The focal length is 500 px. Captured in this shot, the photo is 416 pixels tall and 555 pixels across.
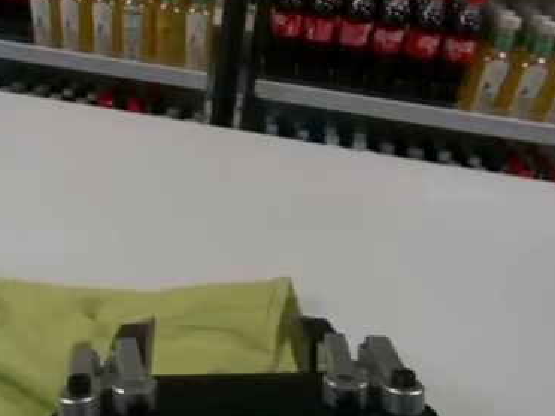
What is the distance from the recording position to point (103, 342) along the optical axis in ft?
0.947

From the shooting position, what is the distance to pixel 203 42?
107.6 centimetres

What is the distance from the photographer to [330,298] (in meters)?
0.374

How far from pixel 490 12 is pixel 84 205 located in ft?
3.257

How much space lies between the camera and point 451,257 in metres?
0.454

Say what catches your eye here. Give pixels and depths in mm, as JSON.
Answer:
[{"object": "corner there", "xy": [237, 324], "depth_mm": 317}]

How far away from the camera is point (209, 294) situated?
335 millimetres

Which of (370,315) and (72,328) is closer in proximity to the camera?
(72,328)

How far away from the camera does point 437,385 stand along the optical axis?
32.0cm

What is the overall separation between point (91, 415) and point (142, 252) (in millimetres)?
243

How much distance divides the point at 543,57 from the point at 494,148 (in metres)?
0.292

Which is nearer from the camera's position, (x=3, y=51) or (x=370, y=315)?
(x=370, y=315)

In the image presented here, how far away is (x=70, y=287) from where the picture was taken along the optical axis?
0.328 m

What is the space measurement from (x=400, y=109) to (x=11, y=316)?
93.8 centimetres

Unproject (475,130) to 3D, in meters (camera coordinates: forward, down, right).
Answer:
(1.105, -0.162, 0.410)

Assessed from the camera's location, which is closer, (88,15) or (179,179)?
(179,179)

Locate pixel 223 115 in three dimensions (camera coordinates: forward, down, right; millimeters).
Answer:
(1040, -194, -117)

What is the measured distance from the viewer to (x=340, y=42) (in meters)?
1.070
